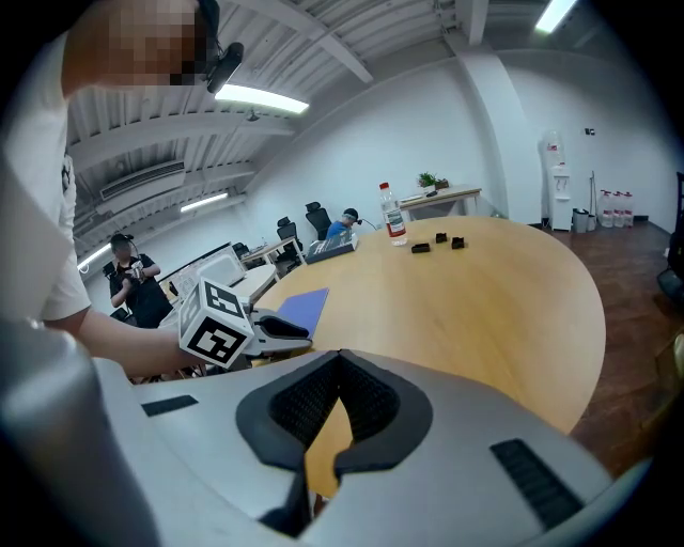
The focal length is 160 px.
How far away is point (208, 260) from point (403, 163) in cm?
272.7

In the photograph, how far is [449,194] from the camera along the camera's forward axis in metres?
1.337

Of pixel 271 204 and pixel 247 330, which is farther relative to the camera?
pixel 271 204

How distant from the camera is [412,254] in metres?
0.472

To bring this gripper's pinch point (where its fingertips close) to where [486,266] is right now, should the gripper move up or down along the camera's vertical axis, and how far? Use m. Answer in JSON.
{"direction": "up", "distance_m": 0.063}

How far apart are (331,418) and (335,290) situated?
320 millimetres

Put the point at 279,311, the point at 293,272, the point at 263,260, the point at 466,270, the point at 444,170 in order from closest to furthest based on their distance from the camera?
the point at 466,270
the point at 279,311
the point at 293,272
the point at 444,170
the point at 263,260

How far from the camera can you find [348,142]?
231.9 cm

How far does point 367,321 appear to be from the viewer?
29.1 centimetres

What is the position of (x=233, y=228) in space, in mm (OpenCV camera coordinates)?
(-3497, -1415, 4649)

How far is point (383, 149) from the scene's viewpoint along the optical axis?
214.9 cm

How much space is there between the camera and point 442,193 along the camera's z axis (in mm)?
1456

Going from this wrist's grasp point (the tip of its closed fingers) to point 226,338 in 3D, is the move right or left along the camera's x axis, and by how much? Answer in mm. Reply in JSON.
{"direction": "left", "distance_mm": 120}

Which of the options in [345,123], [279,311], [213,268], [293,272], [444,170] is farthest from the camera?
[345,123]

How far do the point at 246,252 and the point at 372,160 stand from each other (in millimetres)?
3669

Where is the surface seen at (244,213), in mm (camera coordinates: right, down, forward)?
(-3164, -1915, 4706)

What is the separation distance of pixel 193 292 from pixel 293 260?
3.674 meters

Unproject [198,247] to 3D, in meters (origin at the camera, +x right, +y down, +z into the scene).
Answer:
(-4.178, -0.705, 3.835)

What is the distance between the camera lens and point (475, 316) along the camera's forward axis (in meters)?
0.199

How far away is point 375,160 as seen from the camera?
2.307 meters

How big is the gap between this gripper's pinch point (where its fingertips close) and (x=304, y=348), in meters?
0.200

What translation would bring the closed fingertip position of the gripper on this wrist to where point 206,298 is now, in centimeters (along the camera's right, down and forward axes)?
(-14.0, -2.3, 4.1)

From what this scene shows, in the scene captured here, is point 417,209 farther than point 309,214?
No

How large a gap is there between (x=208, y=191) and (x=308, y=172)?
3.212m

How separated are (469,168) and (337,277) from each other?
2.634m

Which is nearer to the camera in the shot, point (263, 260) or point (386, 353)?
point (386, 353)

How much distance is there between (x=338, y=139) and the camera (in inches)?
92.93
